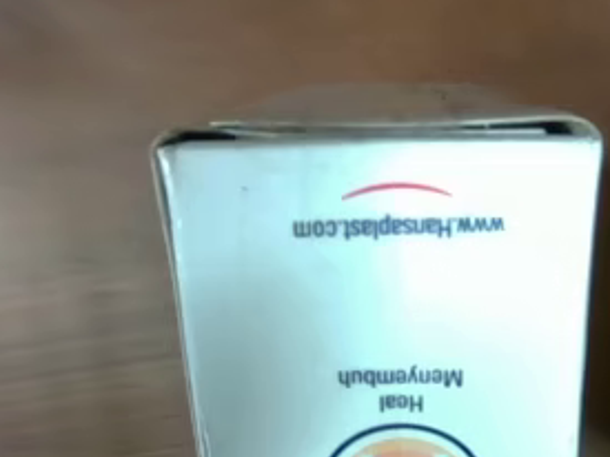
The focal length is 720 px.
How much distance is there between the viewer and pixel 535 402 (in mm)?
61

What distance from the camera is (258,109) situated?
24.1 cm

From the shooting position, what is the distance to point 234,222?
0.062 meters

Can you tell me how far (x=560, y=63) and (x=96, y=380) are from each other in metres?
0.186

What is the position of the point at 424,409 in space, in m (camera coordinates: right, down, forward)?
(0.011, 0.016, 0.063)

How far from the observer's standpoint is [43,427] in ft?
0.848

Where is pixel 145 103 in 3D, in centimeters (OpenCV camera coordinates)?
(-5.1, -4.0, 25.0)

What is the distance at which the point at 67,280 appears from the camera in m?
0.256

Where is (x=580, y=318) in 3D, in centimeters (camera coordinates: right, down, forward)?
(2.4, 0.8, 6.0)

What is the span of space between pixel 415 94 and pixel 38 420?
6.69 inches

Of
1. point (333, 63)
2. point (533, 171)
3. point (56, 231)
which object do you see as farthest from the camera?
point (56, 231)

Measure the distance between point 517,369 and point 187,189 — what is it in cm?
3.2

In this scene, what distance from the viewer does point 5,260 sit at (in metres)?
0.261

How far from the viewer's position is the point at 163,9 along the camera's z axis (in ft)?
0.814

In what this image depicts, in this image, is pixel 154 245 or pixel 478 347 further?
pixel 154 245

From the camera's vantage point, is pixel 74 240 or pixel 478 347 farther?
pixel 74 240

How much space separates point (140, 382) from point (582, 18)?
0.187 m

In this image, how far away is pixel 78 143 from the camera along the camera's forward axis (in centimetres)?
25.5

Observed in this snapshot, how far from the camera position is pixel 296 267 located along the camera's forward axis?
6.2 cm

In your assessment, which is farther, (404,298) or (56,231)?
(56,231)

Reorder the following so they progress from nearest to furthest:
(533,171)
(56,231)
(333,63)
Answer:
(533,171) < (333,63) < (56,231)

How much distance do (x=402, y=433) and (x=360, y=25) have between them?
19.0cm

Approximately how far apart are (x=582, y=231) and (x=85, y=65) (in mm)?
224
